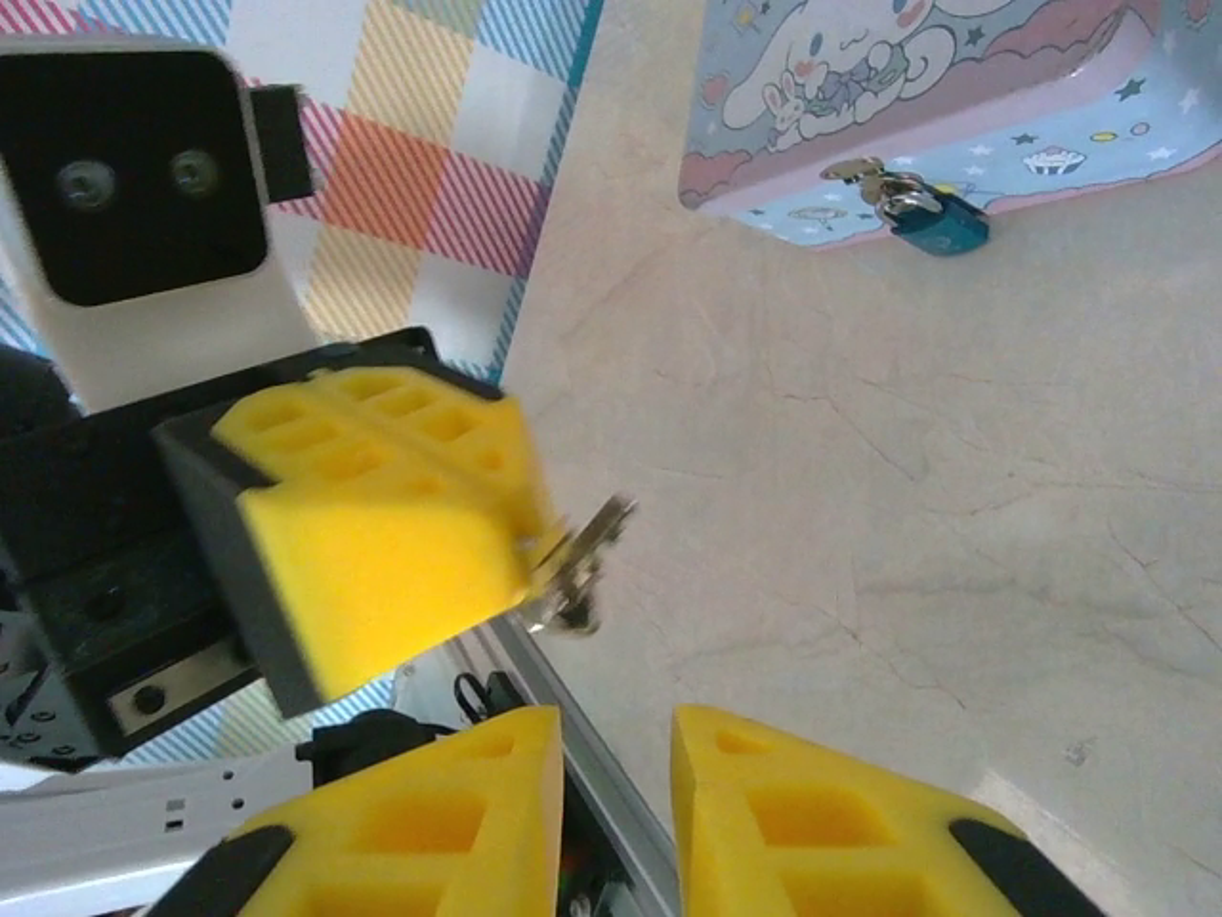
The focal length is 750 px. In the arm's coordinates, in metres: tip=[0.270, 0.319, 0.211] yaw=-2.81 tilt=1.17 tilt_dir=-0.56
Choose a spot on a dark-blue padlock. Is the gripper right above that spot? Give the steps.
Dark-blue padlock: pixel (938, 222)
Going straight down, the gripper lands: right of the picture
Gap right in the picture ≈ -0.038 m
Gap up in the picture ≈ 0.171 m
Picture right, in the arm's axes = (cos(yaw), sin(yaw)) = (cos(-2.81), sin(-2.81)) = (-0.946, -0.326)
Picture up, in the arm's axes = (-sin(yaw), cos(yaw)) = (0.326, -0.946)
Move = gap right · picture right + gap up · picture up = -0.038 · (-0.946, -0.326) + 0.171 · (0.326, -0.946) = (0.092, -0.149) m
Goal = tip + move = (0.270, 0.319) + (0.092, -0.149) = (0.362, 0.170) m
Distance to move = √(0.092² + (-0.149)²) = 0.175 m
Lined up (within 0.02 m)? 0.175 ≥ 0.02, so no
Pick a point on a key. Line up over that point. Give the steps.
Key: pixel (581, 558)
Going straight down, the gripper lands: right of the picture
Gap right in the picture ≈ -0.005 m
Gap up in the picture ≈ 0.024 m
Picture right, in the arm's axes = (cos(yaw), sin(yaw)) = (cos(-2.81), sin(-2.81)) = (-0.946, -0.326)
Picture up, in the arm's axes = (-sin(yaw), cos(yaw)) = (0.326, -0.946)
Move = gap right · picture right + gap up · picture up = -0.005 · (-0.946, -0.326) + 0.024 · (0.326, -0.946) = (0.013, -0.021) m
Goal = tip + move = (0.270, 0.319) + (0.013, -0.021) = (0.283, 0.298) m
Distance to move = √(0.013² + (-0.021)²) = 0.025 m
Lined up already (within 0.02 m)? 0.025 ≥ 0.02, so no
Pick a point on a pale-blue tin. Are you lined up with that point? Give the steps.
Pale-blue tin: pixel (917, 94)
Going straight down, the gripper lands: right of the picture
Gap right in the picture ≈ -0.010 m
Gap up in the picture ≈ 0.178 m
Picture right, in the arm's axes = (cos(yaw), sin(yaw)) = (cos(-2.81), sin(-2.81)) = (-0.946, -0.326)
Picture up, in the arm's axes = (-sin(yaw), cos(yaw)) = (0.326, -0.946)
Move = gap right · picture right + gap up · picture up = -0.010 · (-0.946, -0.326) + 0.178 · (0.326, -0.946) = (0.067, -0.165) m
Goal = tip + move = (0.270, 0.319) + (0.067, -0.165) = (0.337, 0.154) m
Distance to move = √(0.067² + (-0.165)²) = 0.178 m
Lined up (within 0.02 m)? 0.178 ≥ 0.02, so no
